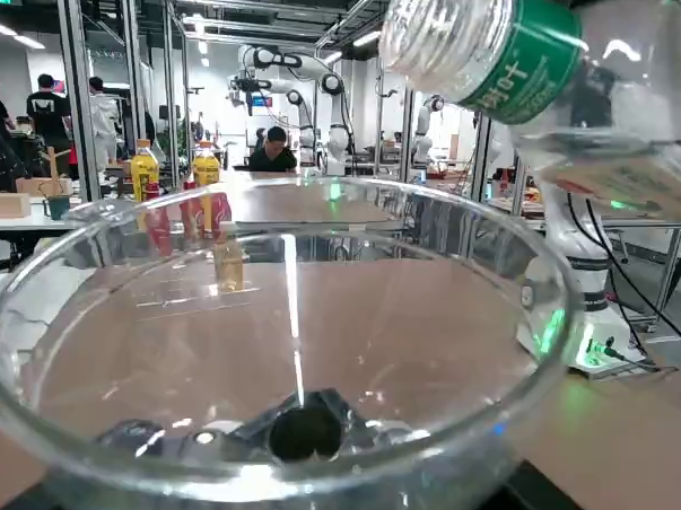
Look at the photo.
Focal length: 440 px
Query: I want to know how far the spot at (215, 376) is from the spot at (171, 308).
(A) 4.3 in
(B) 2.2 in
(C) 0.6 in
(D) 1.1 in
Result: D
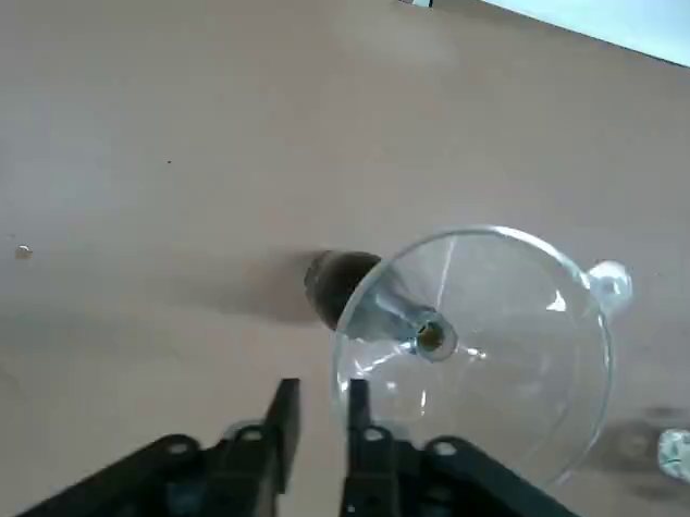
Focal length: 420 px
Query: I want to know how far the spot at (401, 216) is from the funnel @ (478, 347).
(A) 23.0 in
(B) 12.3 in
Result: B
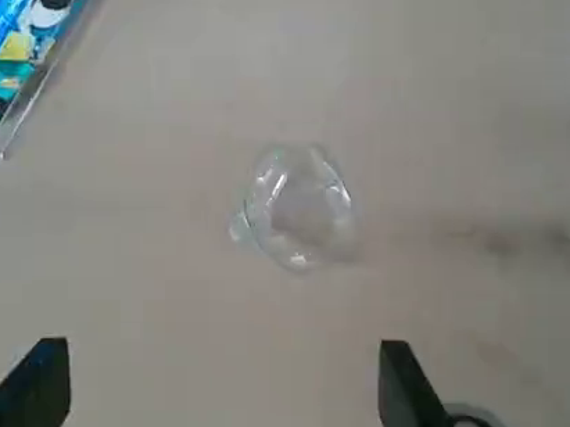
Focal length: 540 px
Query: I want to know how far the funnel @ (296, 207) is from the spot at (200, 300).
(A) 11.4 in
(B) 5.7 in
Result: B
